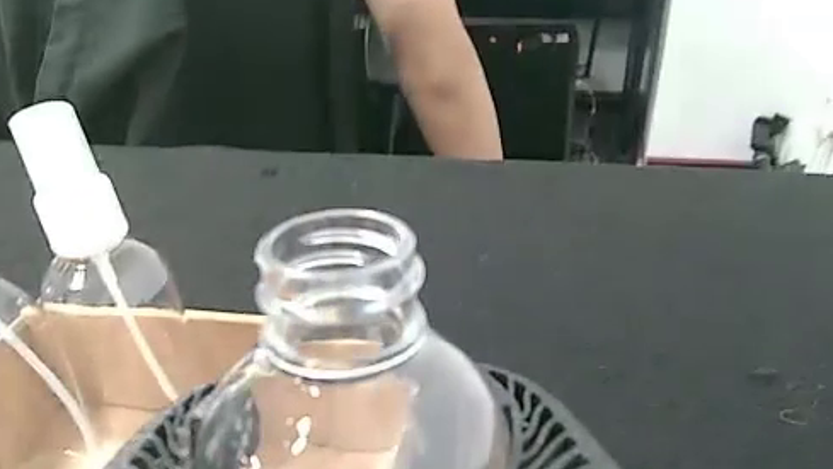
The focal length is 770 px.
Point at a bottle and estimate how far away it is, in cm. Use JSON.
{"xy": [379, 427], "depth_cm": 10.4}
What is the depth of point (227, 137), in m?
0.71
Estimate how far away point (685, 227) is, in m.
0.39
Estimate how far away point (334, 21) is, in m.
0.68
